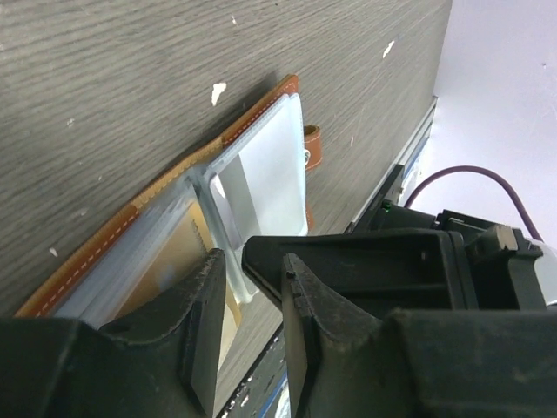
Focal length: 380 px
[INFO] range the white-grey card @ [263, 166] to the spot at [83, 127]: 7.7 centimetres
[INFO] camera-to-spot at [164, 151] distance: 12.9 centimetres
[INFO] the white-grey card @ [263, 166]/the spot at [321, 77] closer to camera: the white-grey card @ [263, 166]
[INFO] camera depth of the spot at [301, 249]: 15.9 centimetres
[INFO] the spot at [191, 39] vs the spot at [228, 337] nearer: the spot at [191, 39]
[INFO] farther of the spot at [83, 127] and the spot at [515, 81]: the spot at [515, 81]
